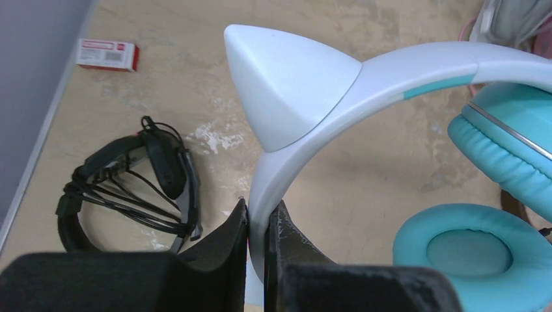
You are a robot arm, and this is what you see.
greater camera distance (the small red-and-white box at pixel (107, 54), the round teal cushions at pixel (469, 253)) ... The small red-and-white box
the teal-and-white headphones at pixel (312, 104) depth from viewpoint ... 9.4 cm
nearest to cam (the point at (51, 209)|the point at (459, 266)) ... The point at (459, 266)
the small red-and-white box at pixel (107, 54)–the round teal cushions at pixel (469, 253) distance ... 46.5 cm
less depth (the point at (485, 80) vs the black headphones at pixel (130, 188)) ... The point at (485, 80)
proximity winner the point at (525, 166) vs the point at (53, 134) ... The point at (525, 166)
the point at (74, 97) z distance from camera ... 39.4 cm
